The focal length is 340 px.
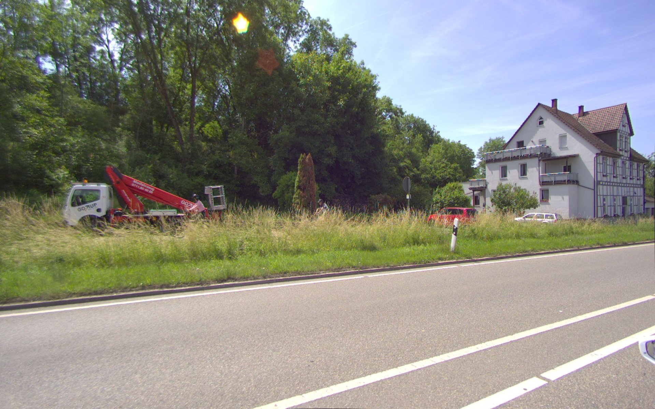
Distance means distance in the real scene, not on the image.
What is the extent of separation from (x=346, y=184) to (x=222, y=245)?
104 ft

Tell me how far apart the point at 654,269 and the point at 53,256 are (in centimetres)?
1361

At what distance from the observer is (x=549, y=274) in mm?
7611

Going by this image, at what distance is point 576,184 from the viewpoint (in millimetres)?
37695

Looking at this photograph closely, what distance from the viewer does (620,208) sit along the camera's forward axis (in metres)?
41.7

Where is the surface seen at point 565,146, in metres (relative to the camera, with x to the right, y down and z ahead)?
(26.97, -6.64, 38.55)

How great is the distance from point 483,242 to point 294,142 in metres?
22.7

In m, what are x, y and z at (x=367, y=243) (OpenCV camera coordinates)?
(1.13, 1.08, 10.21)

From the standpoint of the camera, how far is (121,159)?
28385 mm

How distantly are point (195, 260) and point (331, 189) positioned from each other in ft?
81.3

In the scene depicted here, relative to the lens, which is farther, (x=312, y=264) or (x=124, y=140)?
(x=124, y=140)

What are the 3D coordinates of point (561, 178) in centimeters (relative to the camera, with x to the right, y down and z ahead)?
(2537, -304, 3690)

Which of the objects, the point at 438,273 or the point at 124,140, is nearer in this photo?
the point at 438,273

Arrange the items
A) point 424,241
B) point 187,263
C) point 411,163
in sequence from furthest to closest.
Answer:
point 411,163 → point 424,241 → point 187,263

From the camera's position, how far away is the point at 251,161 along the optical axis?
3656 cm

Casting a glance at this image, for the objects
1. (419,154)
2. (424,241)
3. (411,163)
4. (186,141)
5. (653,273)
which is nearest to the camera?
(653,273)

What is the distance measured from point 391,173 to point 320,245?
37.7 meters

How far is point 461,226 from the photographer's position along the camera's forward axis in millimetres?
14588

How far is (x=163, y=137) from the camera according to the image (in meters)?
32.5

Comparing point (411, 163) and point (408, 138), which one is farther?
point (408, 138)

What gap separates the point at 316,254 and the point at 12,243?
261 inches

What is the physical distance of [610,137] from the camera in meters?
40.0

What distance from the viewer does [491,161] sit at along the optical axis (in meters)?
43.4
